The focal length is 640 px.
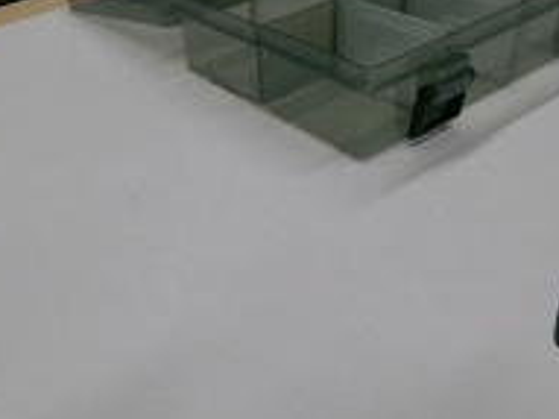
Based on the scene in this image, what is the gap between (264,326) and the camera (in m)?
0.191

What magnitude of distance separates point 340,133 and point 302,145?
0.055 feet

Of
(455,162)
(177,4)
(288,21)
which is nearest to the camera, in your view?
(455,162)

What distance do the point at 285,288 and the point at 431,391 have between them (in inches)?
2.13

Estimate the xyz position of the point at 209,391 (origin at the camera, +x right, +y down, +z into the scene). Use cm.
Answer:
(-2.0, 5.0, 17.2)

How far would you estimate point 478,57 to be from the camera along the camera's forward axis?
0.923 feet

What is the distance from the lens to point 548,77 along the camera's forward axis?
12.46 inches

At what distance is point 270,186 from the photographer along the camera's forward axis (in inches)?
9.80

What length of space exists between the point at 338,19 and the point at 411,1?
4.8cm

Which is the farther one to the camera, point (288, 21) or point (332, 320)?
point (288, 21)

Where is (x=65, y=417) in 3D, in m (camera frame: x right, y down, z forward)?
(-0.057, 0.056, 0.164)

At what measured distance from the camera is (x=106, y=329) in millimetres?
189

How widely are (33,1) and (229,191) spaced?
0.274 metres

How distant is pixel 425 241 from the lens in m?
0.222

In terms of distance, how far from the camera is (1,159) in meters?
0.266

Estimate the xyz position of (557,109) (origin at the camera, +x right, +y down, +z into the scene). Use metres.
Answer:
(0.120, -0.043, 0.293)

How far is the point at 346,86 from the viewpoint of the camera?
242 millimetres

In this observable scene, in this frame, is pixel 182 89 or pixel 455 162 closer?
pixel 455 162

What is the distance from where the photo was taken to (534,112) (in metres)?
0.291

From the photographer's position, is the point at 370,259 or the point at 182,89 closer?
the point at 370,259

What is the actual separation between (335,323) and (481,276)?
0.051 metres

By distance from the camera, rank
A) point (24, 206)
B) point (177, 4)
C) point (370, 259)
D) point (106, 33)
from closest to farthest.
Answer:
point (370, 259) → point (24, 206) → point (177, 4) → point (106, 33)

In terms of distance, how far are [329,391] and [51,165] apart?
15.7cm
